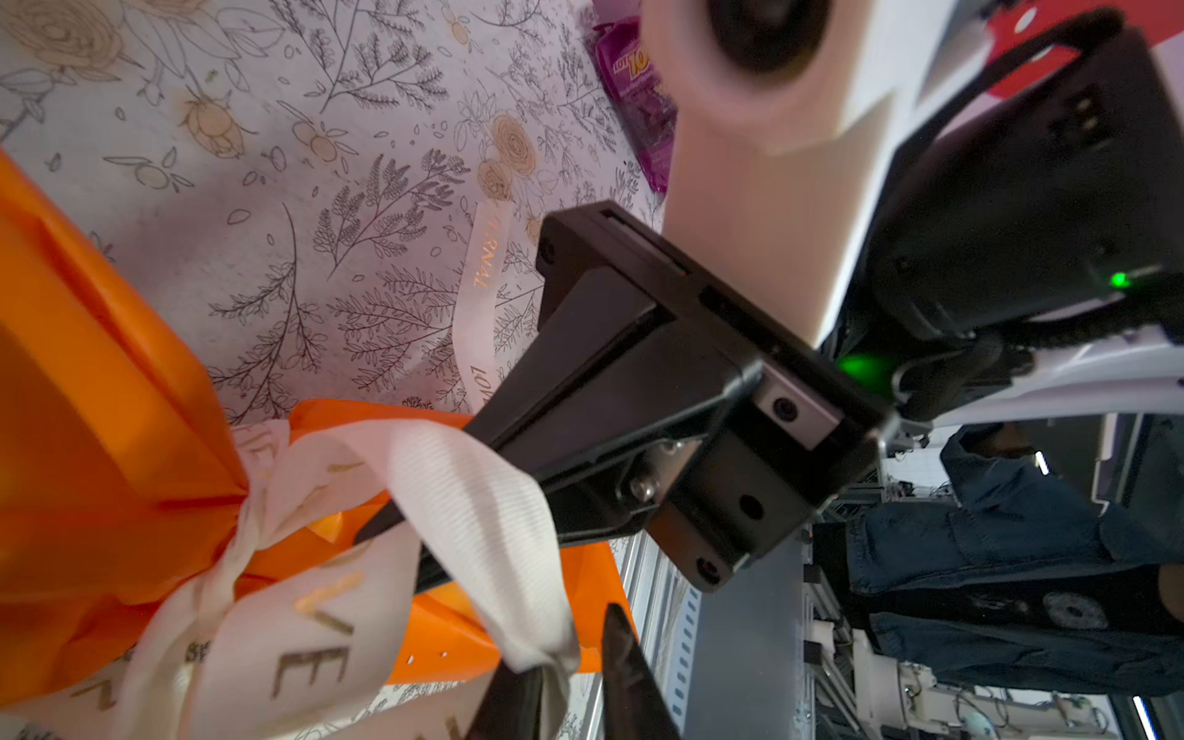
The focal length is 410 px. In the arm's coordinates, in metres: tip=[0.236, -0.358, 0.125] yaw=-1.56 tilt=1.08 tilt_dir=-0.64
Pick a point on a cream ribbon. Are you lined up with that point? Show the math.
Cream ribbon: pixel (461, 488)
Going straight down, the gripper lands at: (353, 587)
Offset right in the picture ≈ -0.036 m, ignoring height (the point only appears right of the landing spot because of the viewpoint)
Offset up in the picture ≈ 0.026 m
Picture right, in the arm's axes = (cos(yaw), sin(yaw)) = (cos(-1.56), sin(-1.56)) = (0.011, -1.000)
Picture up, in the arm's axes = (-sin(yaw), cos(yaw)) = (1.000, 0.011)
Move = offset right × picture right + offset up × picture up = -0.036 × (0.011, -1.000) + 0.026 × (1.000, 0.011) = (0.026, 0.036) m
New position = tip + move = (0.236, -0.358) + (0.026, 0.036) = (0.262, -0.322) m
Distance to move = √(0.026² + 0.036²) = 0.044 m
Lined up (within 0.02 m)? 0.044 ≥ 0.02, so no
